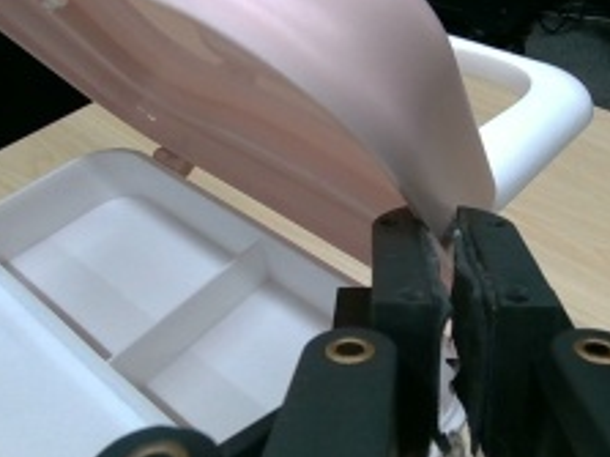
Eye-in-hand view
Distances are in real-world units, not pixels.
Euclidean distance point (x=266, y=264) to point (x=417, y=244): 17 centimeters
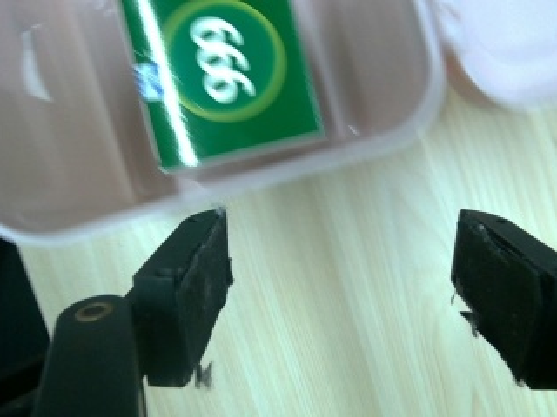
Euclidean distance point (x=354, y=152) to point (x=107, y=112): 16 centimeters
